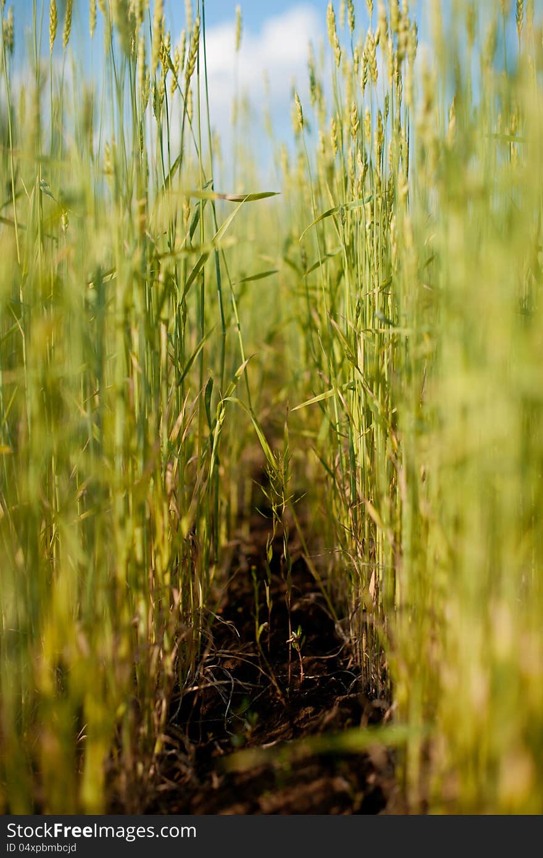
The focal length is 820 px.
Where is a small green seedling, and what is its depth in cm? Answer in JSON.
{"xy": [297, 646], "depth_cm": 96.9}
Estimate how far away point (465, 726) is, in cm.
62.5
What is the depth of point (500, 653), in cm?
59.9
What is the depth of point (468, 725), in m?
0.623
